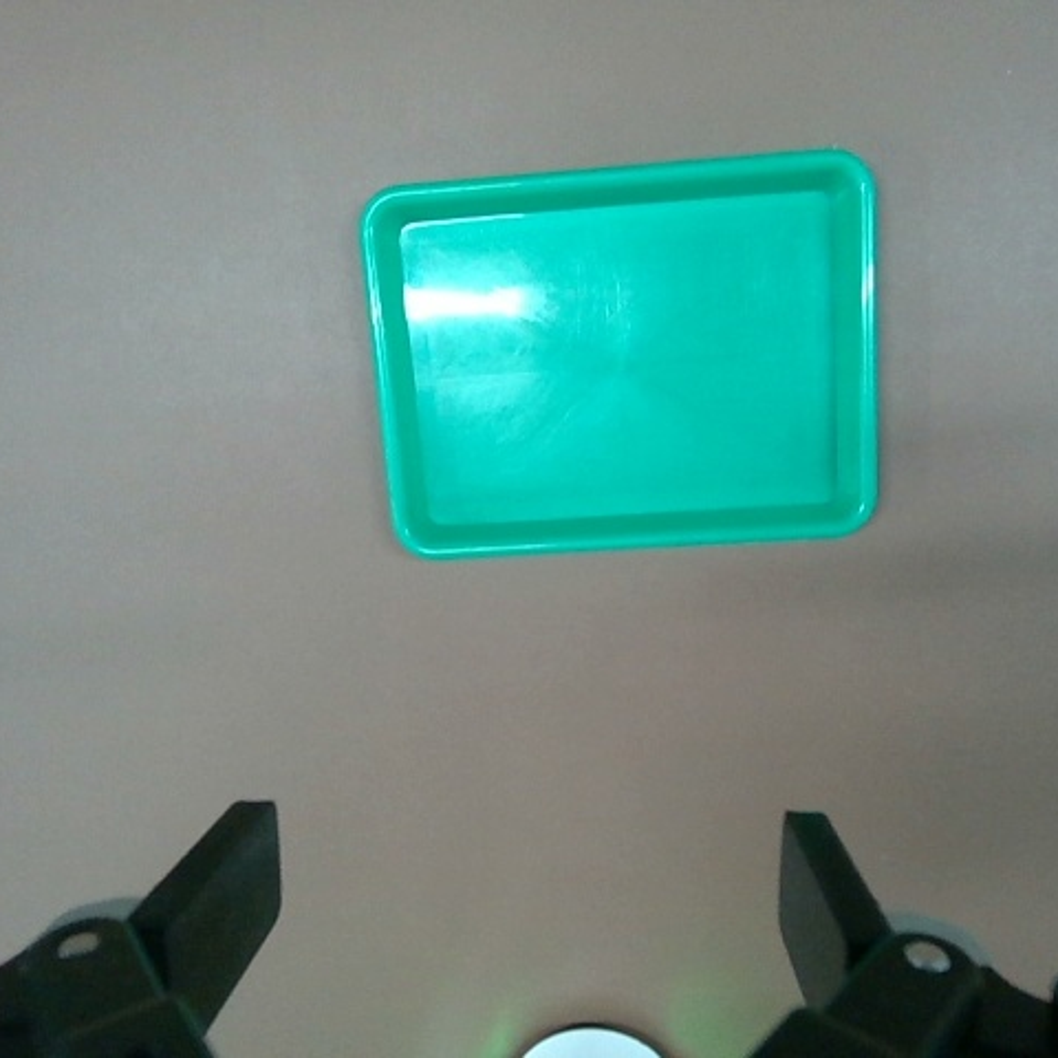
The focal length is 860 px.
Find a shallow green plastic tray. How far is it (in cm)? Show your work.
Location: (629, 353)
Endpoints: (378, 380), (874, 339)
Span in pixels = √((874 - 378)² + (380 - 339)²) = 498 px
Actual span ≈ 33.7 cm
Depth = focal length × actual span / span in pixels = 860 × 33.7 / 498 = 58.2 cm
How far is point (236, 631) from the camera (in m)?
0.651
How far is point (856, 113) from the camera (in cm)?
55.6
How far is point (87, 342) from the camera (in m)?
0.608
